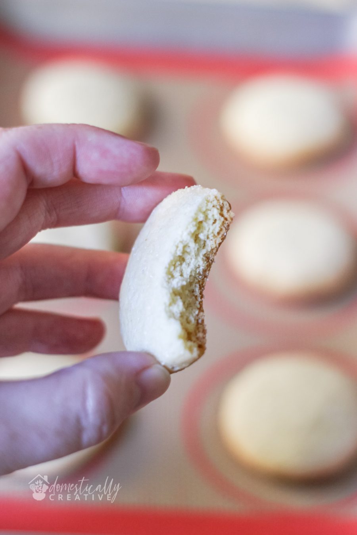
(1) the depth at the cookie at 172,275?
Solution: I'd say 21.1 centimeters.
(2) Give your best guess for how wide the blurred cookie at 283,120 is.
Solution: Approximately 5.8 centimeters.
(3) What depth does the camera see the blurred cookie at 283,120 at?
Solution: I'd say 37.6 centimeters.
